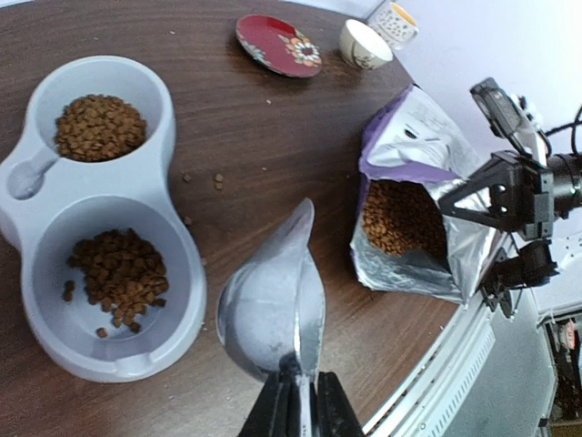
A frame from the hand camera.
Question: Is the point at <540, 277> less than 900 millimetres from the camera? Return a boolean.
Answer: true

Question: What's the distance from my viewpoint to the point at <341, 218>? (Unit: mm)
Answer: 387 millimetres

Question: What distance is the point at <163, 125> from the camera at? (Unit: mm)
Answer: 244 millimetres

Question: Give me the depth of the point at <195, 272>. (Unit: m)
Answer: 0.219 metres

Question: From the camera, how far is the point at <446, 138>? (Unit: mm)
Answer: 351 millimetres

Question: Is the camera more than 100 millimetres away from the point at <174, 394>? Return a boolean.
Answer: true

